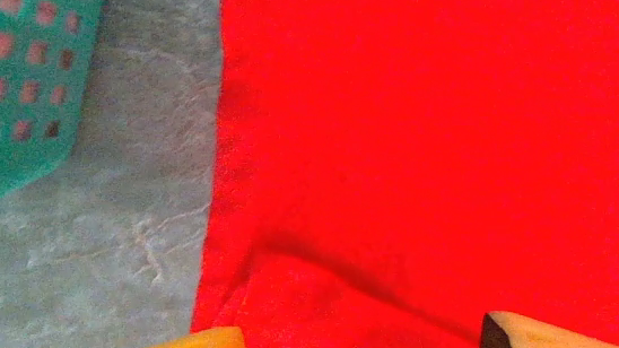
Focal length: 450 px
Quick one: left or right to line the gripper up with the red cloth at <470, 107>?
right

If the goal is to widen the gap to the red cloth at <470, 107>, should the gripper travel up or down in the image?
down

Picture the gripper moving 6.3 inches forward the way it points: would its fingertips end up short of the red cloth at <470, 107>?
no

